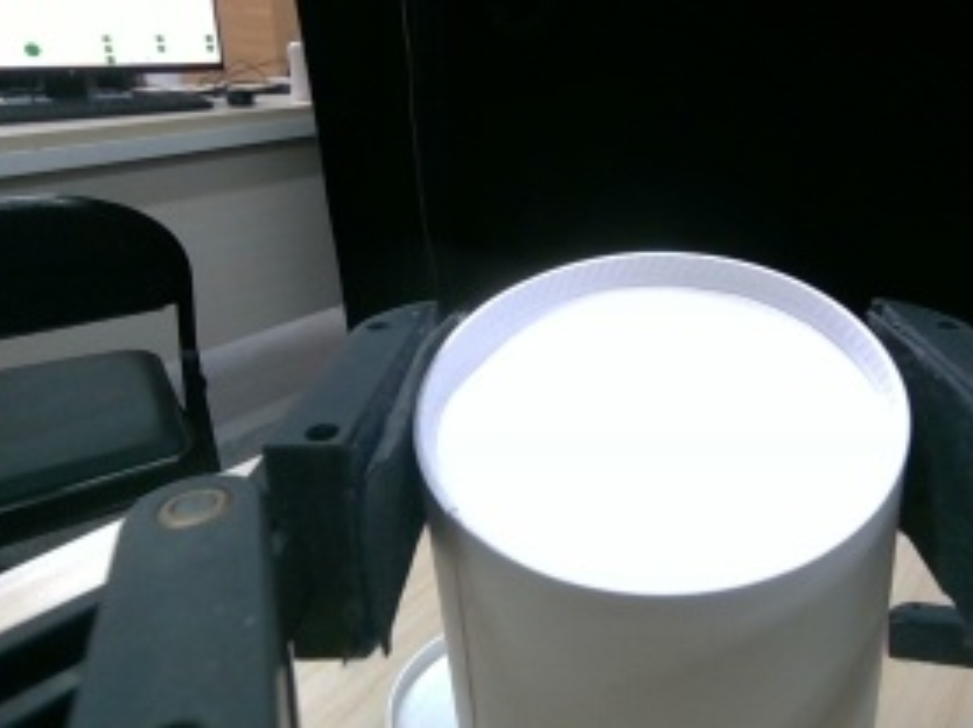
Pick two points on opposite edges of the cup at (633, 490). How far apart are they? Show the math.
Actual span ~ 4.8 cm
Edge pixels: (428, 490), (901, 490)
Span in the image = 901 - 428 = 473 px
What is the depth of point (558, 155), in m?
1.408
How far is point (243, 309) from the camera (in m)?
1.668
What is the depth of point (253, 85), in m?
1.830
